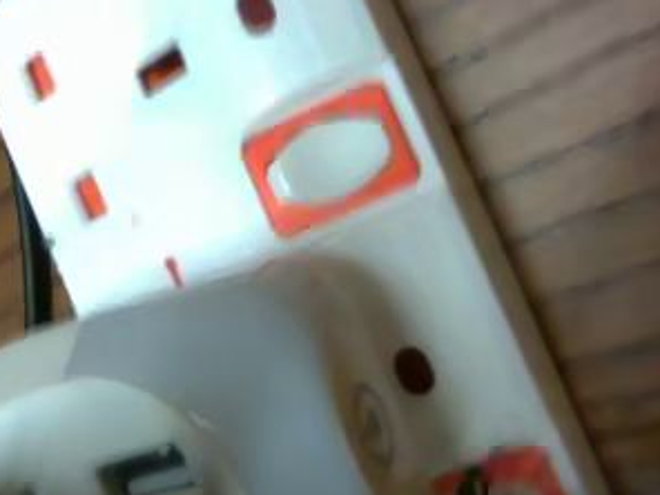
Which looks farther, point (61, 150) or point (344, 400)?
point (61, 150)

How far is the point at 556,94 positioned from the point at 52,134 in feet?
0.263

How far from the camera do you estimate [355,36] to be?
0.341 ft

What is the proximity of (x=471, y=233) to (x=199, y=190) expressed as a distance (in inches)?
1.57

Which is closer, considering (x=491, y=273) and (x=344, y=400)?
(x=344, y=400)

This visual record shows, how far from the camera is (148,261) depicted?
115mm

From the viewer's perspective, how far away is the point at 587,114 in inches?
4.52

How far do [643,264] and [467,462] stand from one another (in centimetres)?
3.9

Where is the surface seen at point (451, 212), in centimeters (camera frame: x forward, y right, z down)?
(10.5, 1.6, -0.5)

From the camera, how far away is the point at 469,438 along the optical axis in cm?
10.4

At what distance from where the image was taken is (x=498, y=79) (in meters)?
0.118

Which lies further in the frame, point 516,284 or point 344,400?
point 516,284

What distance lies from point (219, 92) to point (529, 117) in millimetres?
47

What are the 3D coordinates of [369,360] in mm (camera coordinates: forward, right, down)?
(93, 5, 14)

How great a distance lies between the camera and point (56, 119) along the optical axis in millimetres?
118

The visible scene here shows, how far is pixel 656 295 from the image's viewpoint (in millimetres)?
115

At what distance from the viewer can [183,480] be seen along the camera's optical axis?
7.6cm

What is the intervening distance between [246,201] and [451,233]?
0.095 ft

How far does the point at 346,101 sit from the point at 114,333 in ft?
0.151

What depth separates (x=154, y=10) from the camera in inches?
4.26

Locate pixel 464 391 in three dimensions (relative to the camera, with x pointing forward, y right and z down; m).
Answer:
(0.104, 0.018, 0.020)
